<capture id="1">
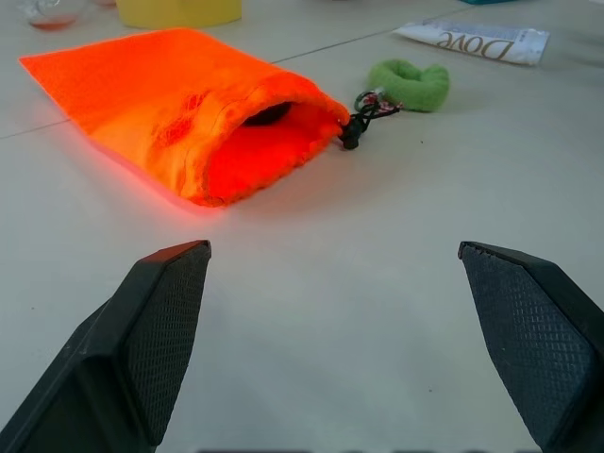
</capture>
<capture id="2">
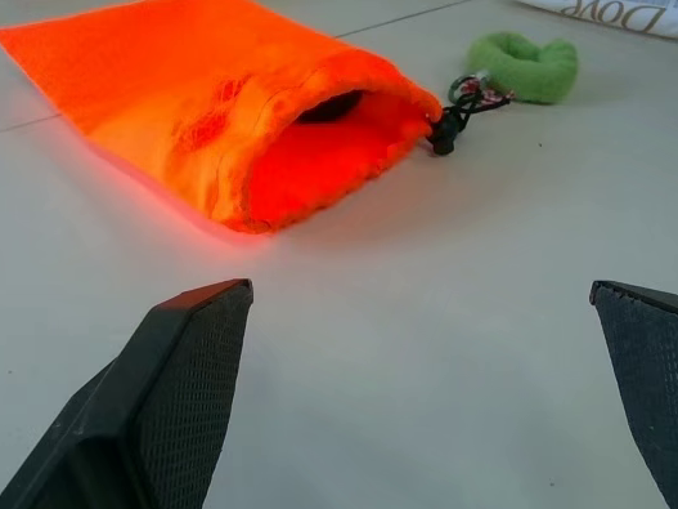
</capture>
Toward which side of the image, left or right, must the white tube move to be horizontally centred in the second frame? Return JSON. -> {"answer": "left"}
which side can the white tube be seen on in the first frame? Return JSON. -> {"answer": "right"}
